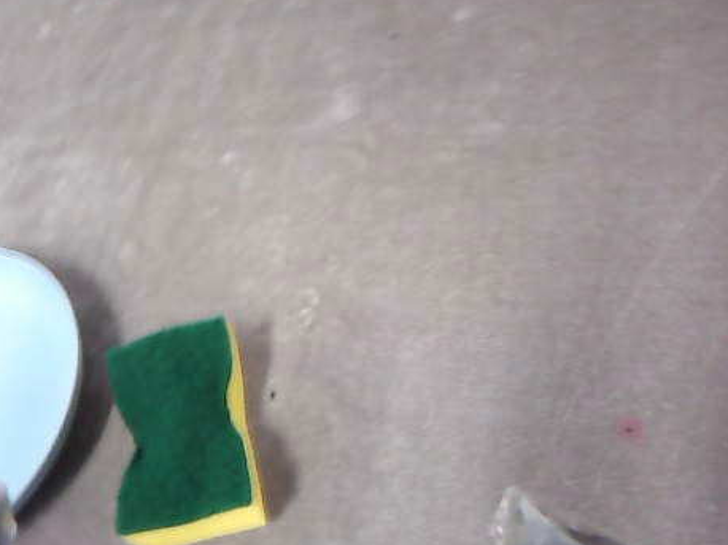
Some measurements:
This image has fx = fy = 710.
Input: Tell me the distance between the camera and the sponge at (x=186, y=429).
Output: 0.330 m
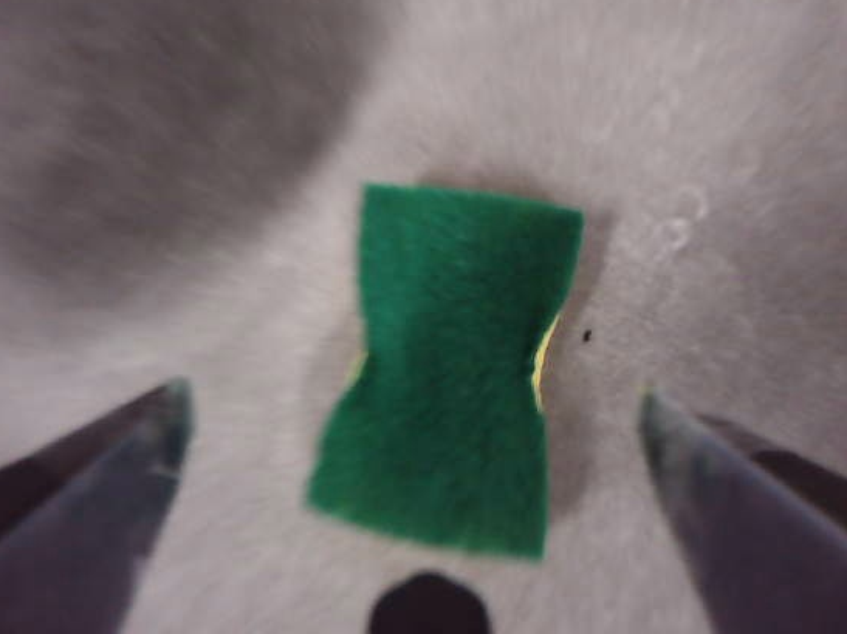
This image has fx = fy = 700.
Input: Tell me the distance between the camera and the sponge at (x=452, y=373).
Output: 0.199 m
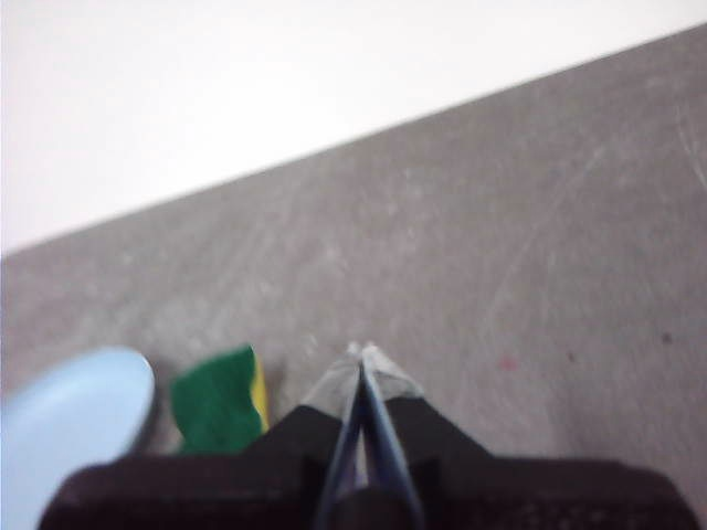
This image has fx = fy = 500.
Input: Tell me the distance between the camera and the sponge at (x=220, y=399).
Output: 0.334 m
